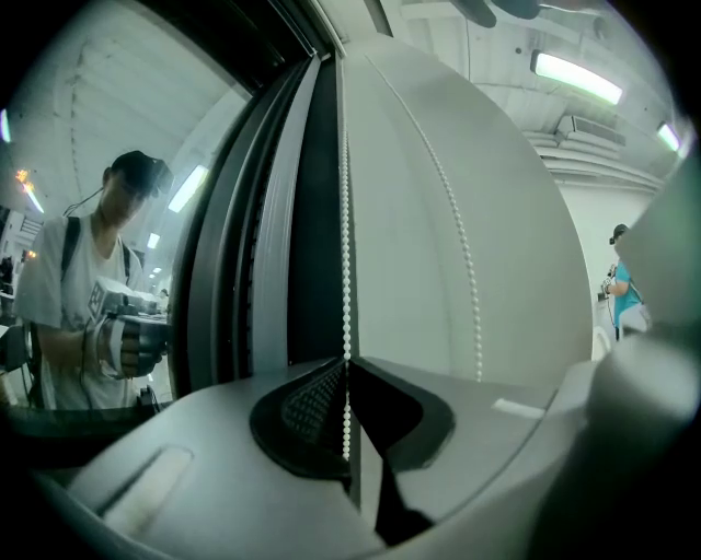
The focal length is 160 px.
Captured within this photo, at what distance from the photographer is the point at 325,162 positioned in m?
0.159

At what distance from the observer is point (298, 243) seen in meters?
0.132

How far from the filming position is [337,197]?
0.478 ft

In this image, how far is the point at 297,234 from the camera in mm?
135
